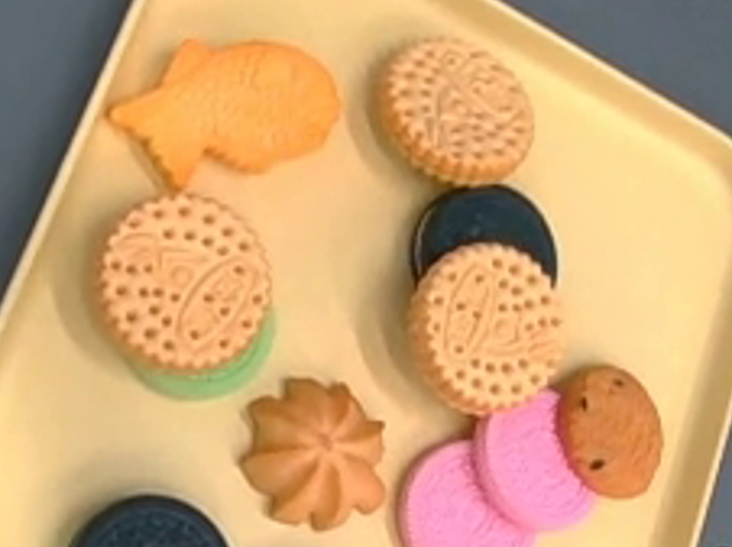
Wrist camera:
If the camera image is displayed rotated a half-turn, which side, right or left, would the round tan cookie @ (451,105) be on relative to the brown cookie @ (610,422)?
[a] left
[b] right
b

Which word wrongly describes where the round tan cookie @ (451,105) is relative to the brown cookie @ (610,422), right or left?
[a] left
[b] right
b

